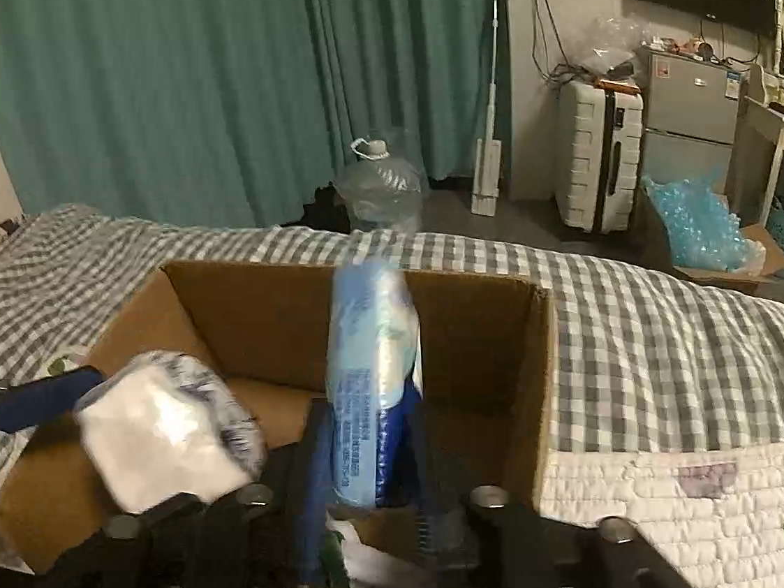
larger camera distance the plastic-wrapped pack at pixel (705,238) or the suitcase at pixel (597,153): suitcase
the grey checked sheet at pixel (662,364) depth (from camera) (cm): 24.7
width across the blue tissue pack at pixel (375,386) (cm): 2.8
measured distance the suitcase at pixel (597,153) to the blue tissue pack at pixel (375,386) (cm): 153.0
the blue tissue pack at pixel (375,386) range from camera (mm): 116
